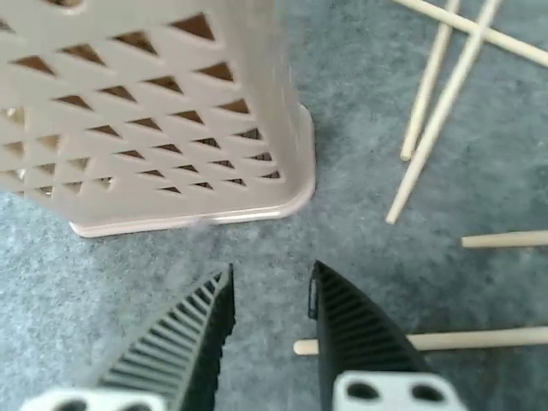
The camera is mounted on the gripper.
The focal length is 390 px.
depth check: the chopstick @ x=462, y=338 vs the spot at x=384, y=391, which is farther chopstick @ x=462, y=338
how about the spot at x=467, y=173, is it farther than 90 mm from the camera yes
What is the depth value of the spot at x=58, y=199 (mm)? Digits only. 181
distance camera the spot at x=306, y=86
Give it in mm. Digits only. 224
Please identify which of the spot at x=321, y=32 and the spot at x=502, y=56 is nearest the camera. spot at x=502, y=56
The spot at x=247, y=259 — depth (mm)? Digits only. 188
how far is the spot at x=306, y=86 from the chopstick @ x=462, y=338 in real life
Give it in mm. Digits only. 152
